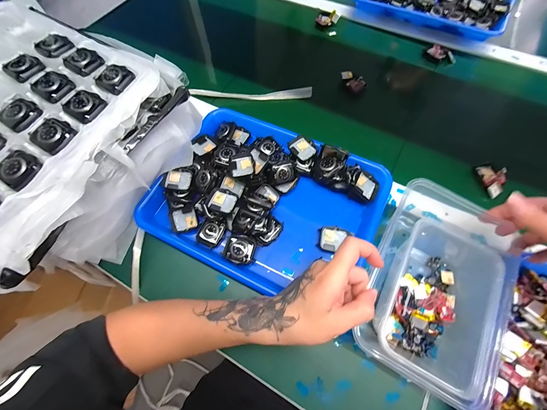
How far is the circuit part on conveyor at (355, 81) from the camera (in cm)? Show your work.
Edge pixels: (344, 71), (359, 93)
Real size ≈ 5.4 cm
Size in the image = √((359 − 344)² + (93 − 71)²) = 27 px
Focal length ≈ 240 px
Depth = focal length × real size ÷ size in the image = 240 × 5.4 ÷ 27 = 48.0 cm
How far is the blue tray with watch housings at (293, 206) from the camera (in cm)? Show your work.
Edge pixels: (196, 135), (385, 206)
Real size ≈ 30.8 cm
Size in the image = √((385 − 196)² + (206 − 135)²) = 202 px
Depth = focal length × real size ÷ size in the image = 240 × 30.8 ÷ 202 = 36.6 cm
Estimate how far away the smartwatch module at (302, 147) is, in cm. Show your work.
Edge pixels: (292, 140), (313, 157)
Real size ≈ 4.4 cm
Size in the image = √((313 − 292)² + (157 − 140)²) = 27 px
Depth = focal length × real size ÷ size in the image = 240 × 4.4 ÷ 27 = 39.1 cm
